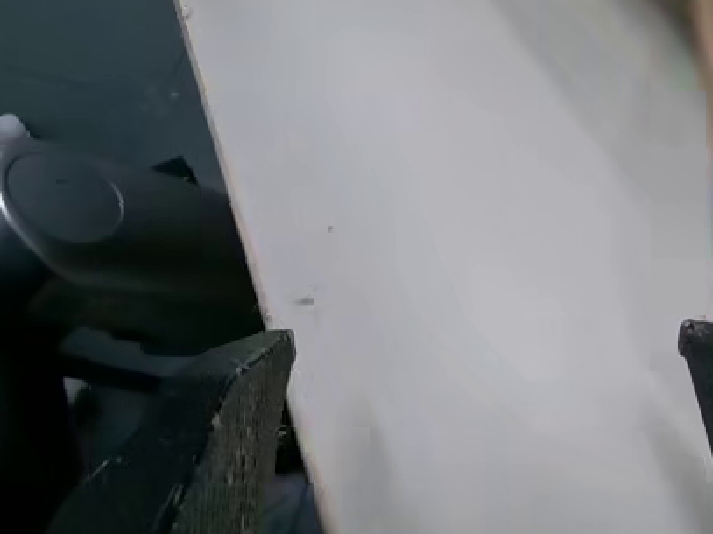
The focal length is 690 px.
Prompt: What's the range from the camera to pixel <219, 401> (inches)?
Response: about 3.1 in

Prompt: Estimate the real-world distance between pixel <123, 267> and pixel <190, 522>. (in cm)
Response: about 30.4 cm

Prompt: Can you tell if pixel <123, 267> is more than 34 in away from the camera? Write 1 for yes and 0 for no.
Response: 0

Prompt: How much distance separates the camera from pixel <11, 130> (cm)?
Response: about 133.8 cm

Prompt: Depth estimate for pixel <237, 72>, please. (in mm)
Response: about 215 mm

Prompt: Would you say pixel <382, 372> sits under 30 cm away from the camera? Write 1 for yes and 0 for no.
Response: 1

